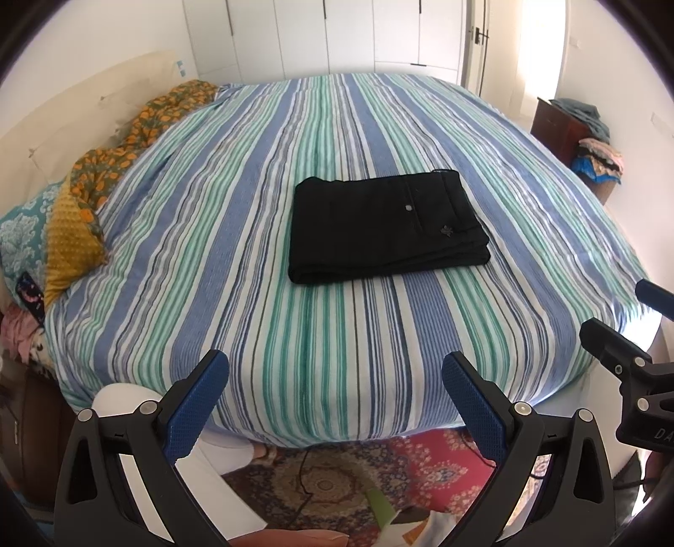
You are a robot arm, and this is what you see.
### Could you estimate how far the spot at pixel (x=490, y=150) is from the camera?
The depth of the spot at pixel (x=490, y=150) is 599 mm.

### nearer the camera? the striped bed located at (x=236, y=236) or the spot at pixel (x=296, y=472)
When the striped bed located at (x=236, y=236) and the spot at pixel (x=296, y=472) are compared by distance to the camera, the closer is the striped bed located at (x=236, y=236).

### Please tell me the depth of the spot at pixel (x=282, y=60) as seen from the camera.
The photo places the spot at pixel (x=282, y=60) at a depth of 1594 mm.

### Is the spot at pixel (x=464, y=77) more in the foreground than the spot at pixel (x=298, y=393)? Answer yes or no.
No.

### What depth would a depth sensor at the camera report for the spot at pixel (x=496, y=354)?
The z-distance from the camera to the spot at pixel (x=496, y=354) is 269 mm.

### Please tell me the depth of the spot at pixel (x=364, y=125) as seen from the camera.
The z-distance from the camera to the spot at pixel (x=364, y=125) is 696 mm.

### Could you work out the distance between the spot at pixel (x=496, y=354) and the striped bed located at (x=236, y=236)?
The spot at pixel (x=496, y=354) and the striped bed located at (x=236, y=236) are 449 mm apart.

